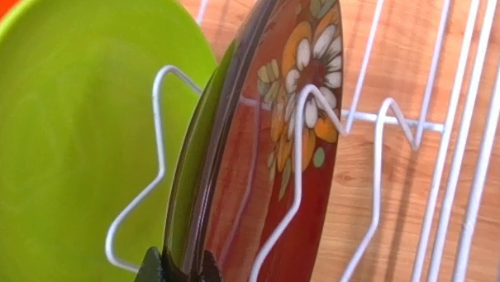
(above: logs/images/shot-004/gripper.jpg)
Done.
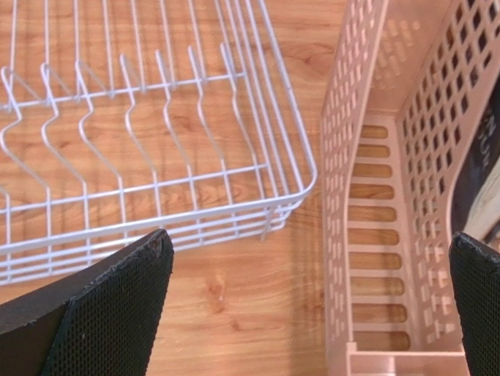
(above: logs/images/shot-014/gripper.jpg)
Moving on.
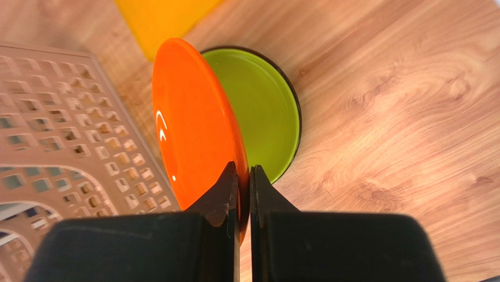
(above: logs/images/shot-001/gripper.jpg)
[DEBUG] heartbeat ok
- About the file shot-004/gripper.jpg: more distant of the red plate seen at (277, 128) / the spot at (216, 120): the red plate seen at (277, 128)
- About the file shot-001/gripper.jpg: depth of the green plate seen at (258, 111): 26.5 centimeters
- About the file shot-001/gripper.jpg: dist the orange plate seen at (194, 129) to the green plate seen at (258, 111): 9.6 centimeters
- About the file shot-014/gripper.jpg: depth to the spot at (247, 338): 39.6 centimeters
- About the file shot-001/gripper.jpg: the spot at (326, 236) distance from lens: 3.2 centimeters
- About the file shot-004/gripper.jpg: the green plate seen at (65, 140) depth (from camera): 19.4 centimeters
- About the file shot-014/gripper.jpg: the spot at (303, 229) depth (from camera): 44.2 centimeters
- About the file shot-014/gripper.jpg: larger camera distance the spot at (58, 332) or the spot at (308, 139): the spot at (308, 139)
